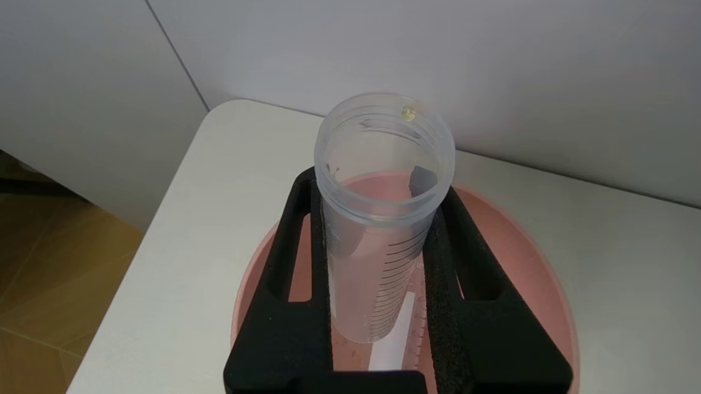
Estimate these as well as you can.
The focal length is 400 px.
What's the distance to the bench at <625, 269> from the camera position? Use millimetres. No need to be exact. Leave out the unit.
261
What's the distance to the pink bowl at <520, 233> from the camera position? Use millimetres. No need to be exact. Leave out the unit.
189
What's the distance to the spot at <535, 106> from the camera position? Use millimetres. No need to be exact. Leave out the unit.
231
What's the distance to the emptied test tube at <379, 220> from the camera position? Use millimetres. No need to be exact. Leave out the unit.
99
What's the distance to the spot at <133, 128> from the camera position? Use millimetres. No need to be exact. Leave out the unit.
405
What's the distance to the spot at <339, 82> from the camera position? Use millimetres. No need to be exact. Leave out the unit.
259
